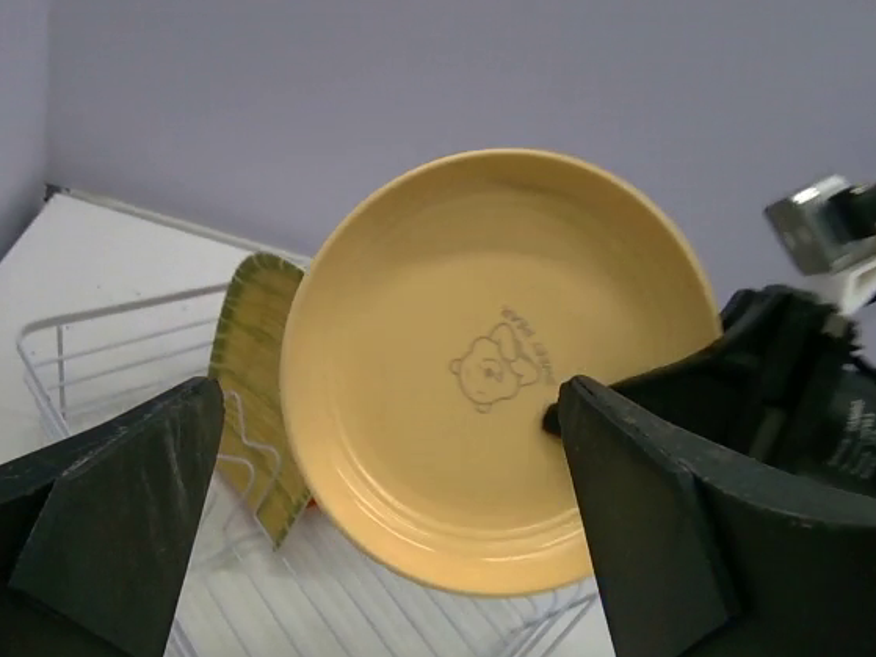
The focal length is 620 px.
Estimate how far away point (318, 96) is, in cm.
69.1
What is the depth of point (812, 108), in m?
0.721
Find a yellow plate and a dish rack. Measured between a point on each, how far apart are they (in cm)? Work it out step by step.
Yellow plate: at (502, 273), depth: about 27.7 cm
Dish rack: at (304, 615), depth: about 47.3 cm
Difference across the image: about 27.8 cm
Depth difference = 47.3 - 27.7 = 19.6 cm
Total distance = sqrt(difference across the image^2 + depth difference^2) = sqrt(27.8^2 + 19.6^2) = 34.0 cm
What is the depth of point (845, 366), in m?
0.248
